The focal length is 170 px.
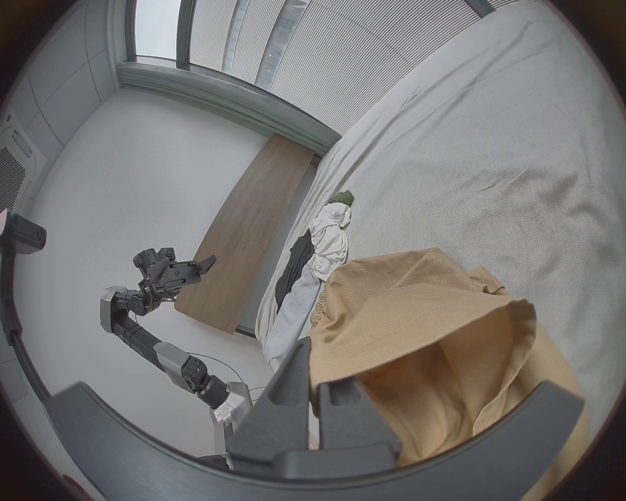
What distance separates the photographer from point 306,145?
128.5 cm

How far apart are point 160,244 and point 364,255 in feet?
3.85

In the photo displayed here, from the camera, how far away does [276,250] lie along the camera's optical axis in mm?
1107

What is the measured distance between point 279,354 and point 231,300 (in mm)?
612

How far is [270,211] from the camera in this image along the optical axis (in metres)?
1.10

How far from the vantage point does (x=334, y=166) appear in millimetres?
894

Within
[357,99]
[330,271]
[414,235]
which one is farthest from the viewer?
[357,99]

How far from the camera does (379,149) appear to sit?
48.5 cm

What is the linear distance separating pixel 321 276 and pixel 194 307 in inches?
32.69

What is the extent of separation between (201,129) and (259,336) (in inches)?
63.26

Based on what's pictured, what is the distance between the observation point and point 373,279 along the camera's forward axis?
0.842 ft

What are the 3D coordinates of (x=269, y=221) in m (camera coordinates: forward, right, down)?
(1.091, -0.282, -0.199)

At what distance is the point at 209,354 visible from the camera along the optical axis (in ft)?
2.83

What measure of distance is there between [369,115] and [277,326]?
1122 millimetres

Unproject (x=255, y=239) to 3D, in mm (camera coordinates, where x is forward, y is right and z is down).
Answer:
(1035, -360, -76)

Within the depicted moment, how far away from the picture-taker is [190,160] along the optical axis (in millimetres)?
989

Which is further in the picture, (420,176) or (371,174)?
(371,174)

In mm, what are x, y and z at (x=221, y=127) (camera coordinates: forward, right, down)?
(1134, -781, -1063)

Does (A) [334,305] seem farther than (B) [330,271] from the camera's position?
No

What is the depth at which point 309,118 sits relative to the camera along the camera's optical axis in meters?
1.07

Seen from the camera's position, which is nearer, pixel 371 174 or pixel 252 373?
pixel 371 174

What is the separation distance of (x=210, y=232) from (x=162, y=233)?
0.34m

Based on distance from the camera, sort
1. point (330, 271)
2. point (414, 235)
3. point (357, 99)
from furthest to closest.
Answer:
point (357, 99)
point (330, 271)
point (414, 235)
